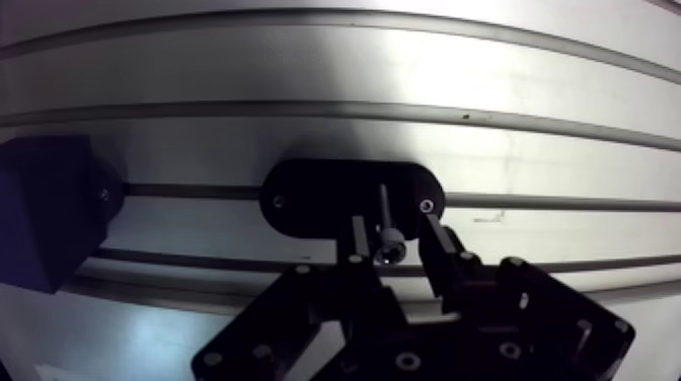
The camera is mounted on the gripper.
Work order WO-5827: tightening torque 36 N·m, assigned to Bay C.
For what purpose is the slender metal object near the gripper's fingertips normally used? Fastening parts together
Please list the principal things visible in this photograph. Bolt, black oval plate, dark blue block, gripper, grooved surface
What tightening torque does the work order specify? 36 N·m
how far away is the block located at (47, 223) from the camera in this shot Approximately 17.2 centimetres.
Find the distance between point (271, 60) and the camera. About 19.6 centimetres.
the black oval holder located at (313, 198) or the slim steel bolt located at (390, 248) nearer to camera The slim steel bolt is nearer the lens.
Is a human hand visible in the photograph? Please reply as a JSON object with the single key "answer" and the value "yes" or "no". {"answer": "no"}
From the camera's viewpoint, is point (417, 337) closer in than point (55, 279)? Return a boolean. true
